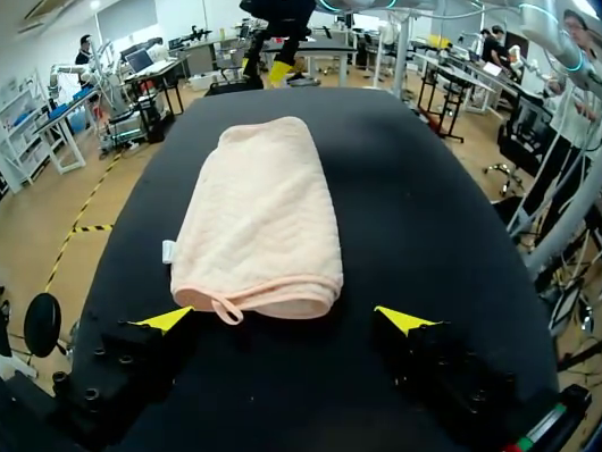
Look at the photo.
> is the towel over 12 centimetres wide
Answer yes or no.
yes
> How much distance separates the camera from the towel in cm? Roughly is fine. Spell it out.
twenty-seven centimetres
